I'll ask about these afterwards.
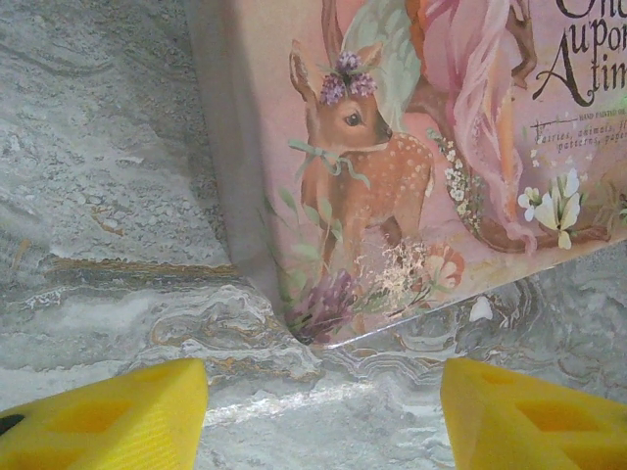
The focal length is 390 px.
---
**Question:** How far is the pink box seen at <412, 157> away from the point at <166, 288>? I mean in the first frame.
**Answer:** 0.125 m

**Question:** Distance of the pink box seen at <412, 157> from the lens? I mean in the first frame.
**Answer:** 0.122 m

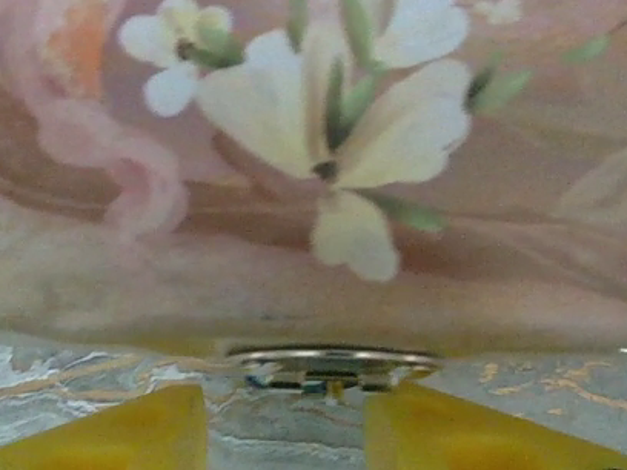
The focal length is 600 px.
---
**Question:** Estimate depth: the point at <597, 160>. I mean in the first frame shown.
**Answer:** 0.163 m

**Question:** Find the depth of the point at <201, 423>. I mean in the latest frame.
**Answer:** 0.094 m

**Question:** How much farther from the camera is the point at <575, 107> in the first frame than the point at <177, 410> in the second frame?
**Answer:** 0.071 m

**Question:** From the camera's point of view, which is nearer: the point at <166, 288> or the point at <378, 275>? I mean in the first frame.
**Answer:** the point at <378, 275>

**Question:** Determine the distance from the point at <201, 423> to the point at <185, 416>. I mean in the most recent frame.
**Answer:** 0.014 m

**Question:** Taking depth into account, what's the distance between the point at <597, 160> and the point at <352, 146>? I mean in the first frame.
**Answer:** 0.122 m

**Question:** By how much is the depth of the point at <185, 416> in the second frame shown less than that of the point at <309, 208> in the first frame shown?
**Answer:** 0.027 m

